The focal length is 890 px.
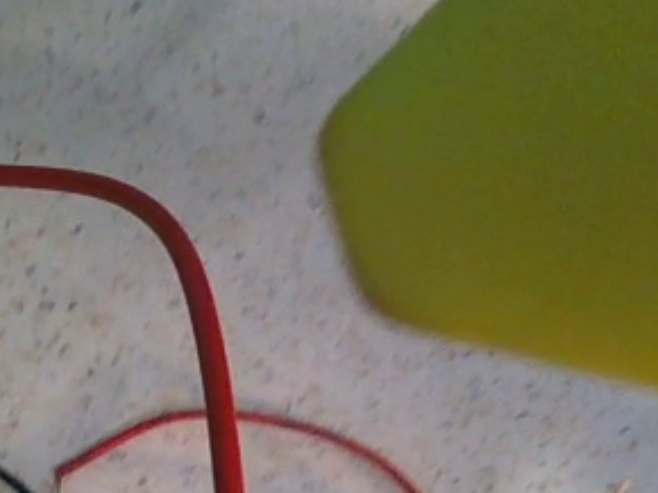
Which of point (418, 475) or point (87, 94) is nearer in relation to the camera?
point (418, 475)

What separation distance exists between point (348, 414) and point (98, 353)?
0.081 meters

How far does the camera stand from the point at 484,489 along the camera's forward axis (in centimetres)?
28.2

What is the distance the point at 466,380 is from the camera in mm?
297

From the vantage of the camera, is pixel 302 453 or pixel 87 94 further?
pixel 87 94

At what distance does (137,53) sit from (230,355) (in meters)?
0.115

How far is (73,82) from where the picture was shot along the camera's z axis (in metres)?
0.301

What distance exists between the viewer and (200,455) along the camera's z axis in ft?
0.849

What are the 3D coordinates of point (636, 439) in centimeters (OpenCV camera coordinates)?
(10.3, 6.6, 30.6)

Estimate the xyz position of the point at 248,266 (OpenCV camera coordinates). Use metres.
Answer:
(-0.027, 0.007, 0.291)

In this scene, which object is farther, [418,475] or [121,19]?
[121,19]

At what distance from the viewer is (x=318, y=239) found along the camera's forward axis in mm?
303

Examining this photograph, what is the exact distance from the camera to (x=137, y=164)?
29.5 cm

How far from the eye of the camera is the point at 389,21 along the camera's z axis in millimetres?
354

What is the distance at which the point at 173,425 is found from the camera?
0.854 feet

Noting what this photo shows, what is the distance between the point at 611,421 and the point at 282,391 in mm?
115

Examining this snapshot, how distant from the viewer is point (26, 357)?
10.06 inches

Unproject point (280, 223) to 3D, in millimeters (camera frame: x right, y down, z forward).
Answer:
(-17, -7, 301)

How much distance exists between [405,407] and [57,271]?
11.9 cm

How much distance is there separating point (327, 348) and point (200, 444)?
0.053 metres

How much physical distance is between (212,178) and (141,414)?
8.6cm
